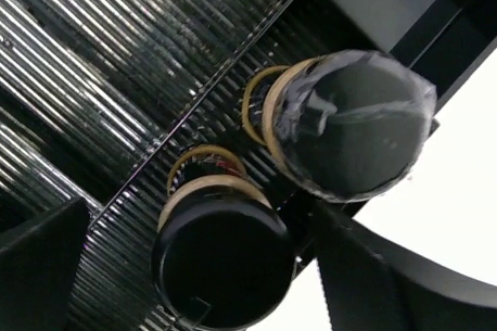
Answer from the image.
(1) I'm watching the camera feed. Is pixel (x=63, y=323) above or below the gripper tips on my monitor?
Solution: Below.
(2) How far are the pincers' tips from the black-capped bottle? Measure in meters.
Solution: 0.040m.
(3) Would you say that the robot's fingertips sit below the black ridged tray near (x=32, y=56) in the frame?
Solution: Yes.
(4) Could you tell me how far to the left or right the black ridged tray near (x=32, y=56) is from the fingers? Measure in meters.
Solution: Left 0.081m.
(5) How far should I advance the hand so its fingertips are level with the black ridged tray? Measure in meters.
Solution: 0.080m.
